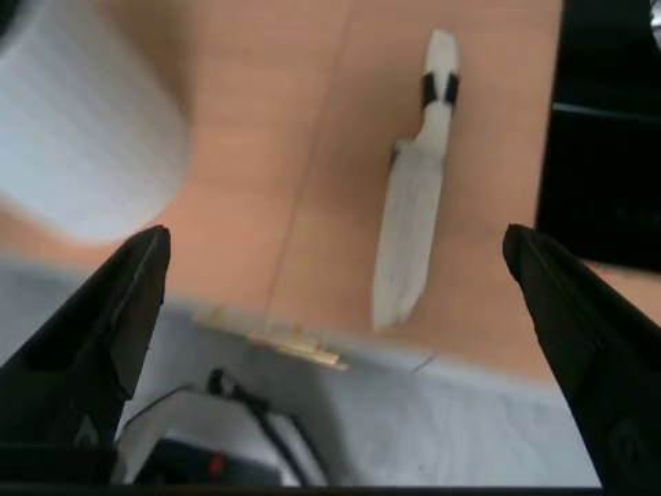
Question: Estimate the camera's range to pixel <171, 123>. (Unit: centimetres)
Answer: 40.1 cm.

Question: Estimate the distance between the camera and the knife at <412, 207>. (Unit: centimetres)
Answer: 37.6 cm.

Question: I want to know how far pixel <318, 205> is from the knife at <412, 207>. (Unit: centimetres)
Answer: 8.3 cm.

Question: Which one is less deep in the scene, pixel <468, 335> or pixel <43, 225>?
Answer: Pixel <468, 335>.

Question: How far away does pixel <271, 295> sit from the point where this was shot (centimetres)?
Answer: 37.8 cm.

Question: From where this photo was taken, how far away is pixel <422, 70> (centimetres)?
Answer: 44.1 cm.

Question: From this vantage point, how far off is pixel <350, 194> (centimetres)?
Answer: 40.2 cm.

